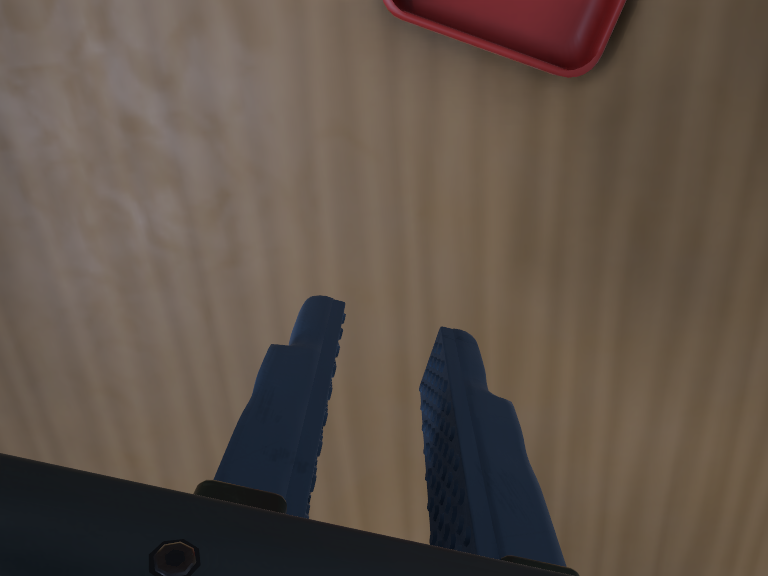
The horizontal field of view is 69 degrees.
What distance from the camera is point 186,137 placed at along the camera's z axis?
25.3 cm

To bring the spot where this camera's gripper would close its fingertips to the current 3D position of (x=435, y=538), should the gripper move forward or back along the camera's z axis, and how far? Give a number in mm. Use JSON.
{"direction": "back", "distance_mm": 48}

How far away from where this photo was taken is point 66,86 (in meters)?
0.245

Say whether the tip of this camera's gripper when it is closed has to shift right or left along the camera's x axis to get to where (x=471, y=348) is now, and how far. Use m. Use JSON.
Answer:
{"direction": "right", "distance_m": 0.022}

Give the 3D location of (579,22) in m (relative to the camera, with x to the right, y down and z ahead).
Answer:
(0.079, -0.107, 0.228)

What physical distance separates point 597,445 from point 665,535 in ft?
0.278

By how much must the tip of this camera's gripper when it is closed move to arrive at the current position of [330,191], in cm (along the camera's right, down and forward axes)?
(-2.5, -6.0, 11.0)

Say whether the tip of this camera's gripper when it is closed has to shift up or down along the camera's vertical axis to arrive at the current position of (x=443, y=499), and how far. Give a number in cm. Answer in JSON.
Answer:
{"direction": "down", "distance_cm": 2.4}

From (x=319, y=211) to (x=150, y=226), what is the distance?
82 mm

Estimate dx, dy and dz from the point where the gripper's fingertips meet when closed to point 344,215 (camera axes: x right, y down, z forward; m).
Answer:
(-0.019, -0.049, 0.114)

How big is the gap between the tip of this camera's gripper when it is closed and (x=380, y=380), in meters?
0.154

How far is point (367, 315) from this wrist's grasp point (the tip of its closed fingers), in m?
0.135

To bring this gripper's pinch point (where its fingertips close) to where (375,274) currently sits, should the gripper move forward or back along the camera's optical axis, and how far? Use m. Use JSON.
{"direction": "forward", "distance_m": 0.126}

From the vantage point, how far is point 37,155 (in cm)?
25.7

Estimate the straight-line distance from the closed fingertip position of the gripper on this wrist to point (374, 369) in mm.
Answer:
150

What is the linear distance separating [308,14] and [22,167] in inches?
5.88

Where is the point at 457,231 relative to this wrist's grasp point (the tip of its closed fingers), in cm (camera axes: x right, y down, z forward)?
(3.5, -4.2, 11.6)

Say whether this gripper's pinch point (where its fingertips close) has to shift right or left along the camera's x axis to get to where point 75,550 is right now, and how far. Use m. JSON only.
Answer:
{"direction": "left", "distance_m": 0.029}

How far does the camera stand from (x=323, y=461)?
32.5 cm

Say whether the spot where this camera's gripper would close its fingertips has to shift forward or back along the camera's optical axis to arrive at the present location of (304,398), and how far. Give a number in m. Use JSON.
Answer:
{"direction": "back", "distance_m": 0.048}
